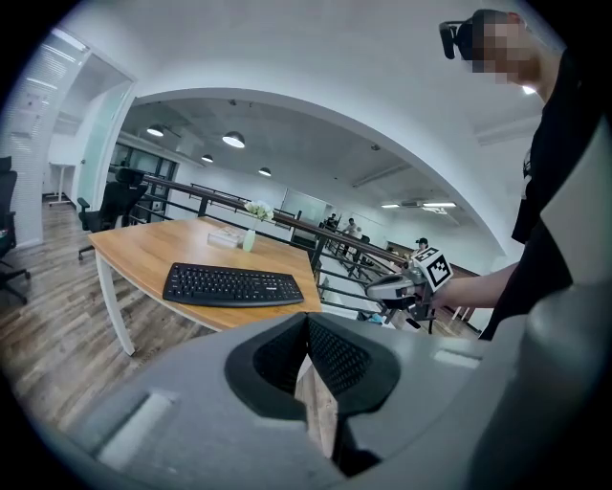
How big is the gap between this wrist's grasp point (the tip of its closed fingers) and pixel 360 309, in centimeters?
178.5

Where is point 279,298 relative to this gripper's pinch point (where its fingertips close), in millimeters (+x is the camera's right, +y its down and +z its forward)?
(-94, 134, 357)

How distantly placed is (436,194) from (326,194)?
4.119 m

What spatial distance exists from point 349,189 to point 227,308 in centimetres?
647.6

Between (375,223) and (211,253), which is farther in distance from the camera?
(375,223)

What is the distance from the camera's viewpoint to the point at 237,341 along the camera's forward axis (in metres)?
0.060

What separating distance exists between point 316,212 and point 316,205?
350 millimetres

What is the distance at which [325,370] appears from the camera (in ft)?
0.246

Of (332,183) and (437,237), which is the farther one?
(332,183)

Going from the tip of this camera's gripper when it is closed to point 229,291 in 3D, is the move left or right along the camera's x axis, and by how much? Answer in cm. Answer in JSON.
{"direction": "left", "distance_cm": 23.6}

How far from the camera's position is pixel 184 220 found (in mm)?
852

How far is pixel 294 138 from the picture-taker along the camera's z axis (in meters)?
3.742

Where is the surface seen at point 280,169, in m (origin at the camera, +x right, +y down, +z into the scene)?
(-1.028, -3.079, 5.636)

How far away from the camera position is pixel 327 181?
5.801 m

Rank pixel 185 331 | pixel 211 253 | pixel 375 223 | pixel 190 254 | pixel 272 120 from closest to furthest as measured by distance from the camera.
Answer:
pixel 190 254 < pixel 211 253 < pixel 185 331 < pixel 272 120 < pixel 375 223

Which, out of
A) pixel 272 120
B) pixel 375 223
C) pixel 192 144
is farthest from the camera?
pixel 375 223

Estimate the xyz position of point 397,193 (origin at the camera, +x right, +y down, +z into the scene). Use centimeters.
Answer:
(357.8, -191.3, 488.3)

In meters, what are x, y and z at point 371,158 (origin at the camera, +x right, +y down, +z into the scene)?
(1.904, -2.431, 3.576)

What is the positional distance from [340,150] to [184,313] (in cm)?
469.4

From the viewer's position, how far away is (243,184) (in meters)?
5.815

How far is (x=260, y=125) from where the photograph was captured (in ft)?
11.113

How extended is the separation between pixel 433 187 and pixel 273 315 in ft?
17.270

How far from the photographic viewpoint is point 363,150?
335.7 cm

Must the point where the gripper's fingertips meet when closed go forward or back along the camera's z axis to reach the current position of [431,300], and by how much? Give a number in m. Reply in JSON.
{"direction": "forward", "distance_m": 0.126}

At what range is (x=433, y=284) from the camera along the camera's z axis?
23.1cm

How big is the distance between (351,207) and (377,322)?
18.161 feet
